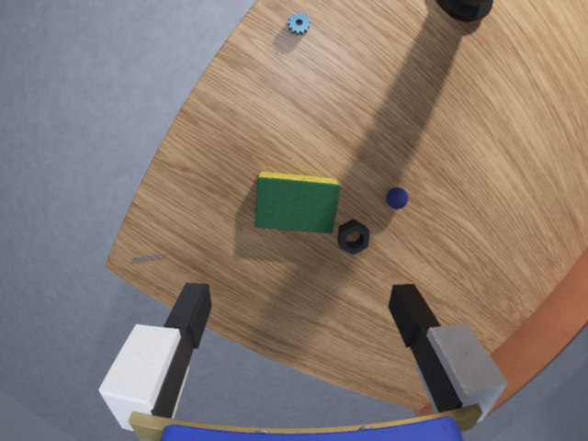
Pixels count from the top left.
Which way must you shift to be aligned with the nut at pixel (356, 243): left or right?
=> I'd say right.
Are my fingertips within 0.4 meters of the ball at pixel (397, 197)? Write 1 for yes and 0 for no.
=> 1
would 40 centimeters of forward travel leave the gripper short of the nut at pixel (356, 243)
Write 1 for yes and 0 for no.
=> 0
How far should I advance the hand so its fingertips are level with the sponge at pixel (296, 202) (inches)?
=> Estimated 7.6 inches.
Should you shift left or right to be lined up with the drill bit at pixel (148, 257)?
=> Going by the photo, left.
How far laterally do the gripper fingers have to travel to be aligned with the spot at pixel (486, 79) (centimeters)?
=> My estimate is 26.2 centimeters right.
